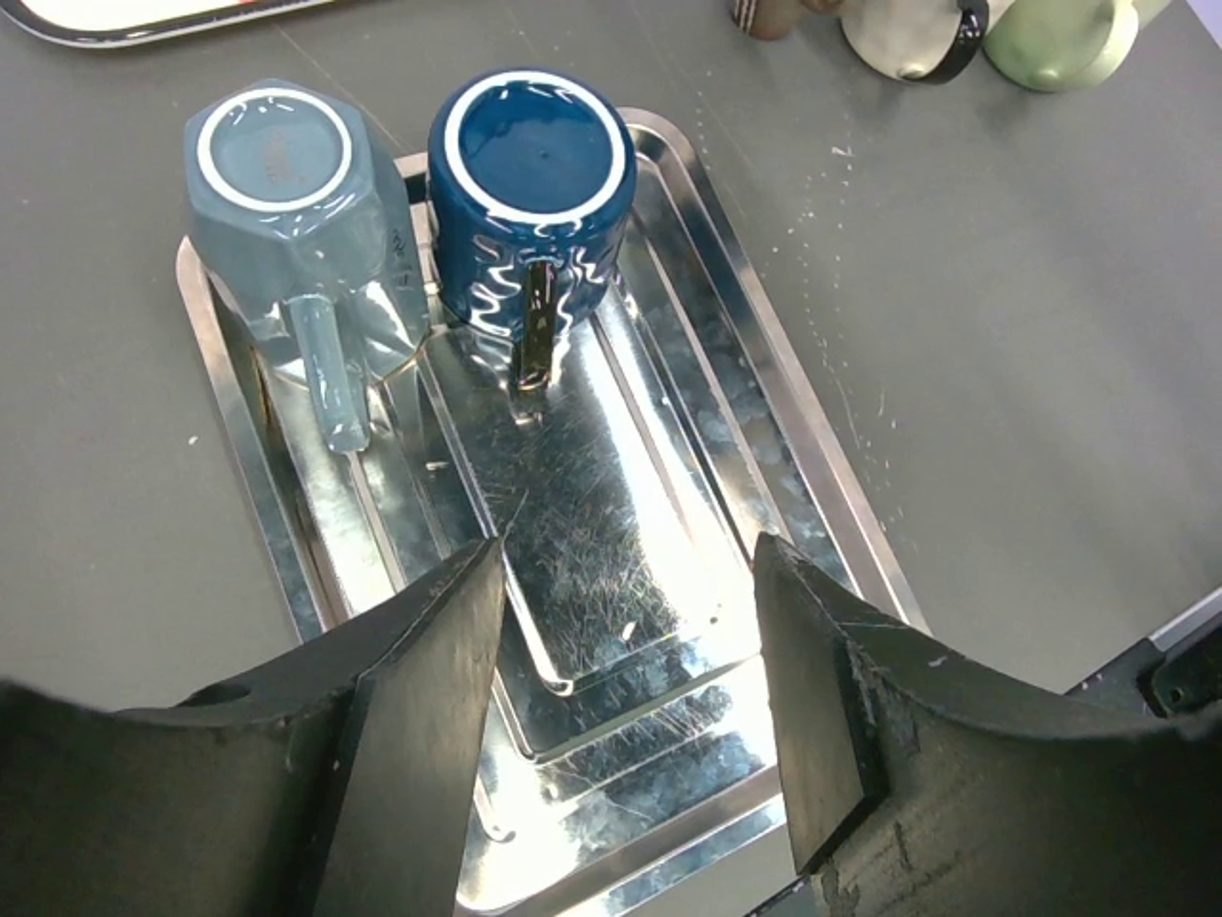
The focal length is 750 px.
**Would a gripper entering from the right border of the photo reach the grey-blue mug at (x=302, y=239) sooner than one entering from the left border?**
no

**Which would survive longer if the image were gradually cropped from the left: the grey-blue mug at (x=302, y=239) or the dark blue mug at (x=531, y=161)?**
the dark blue mug

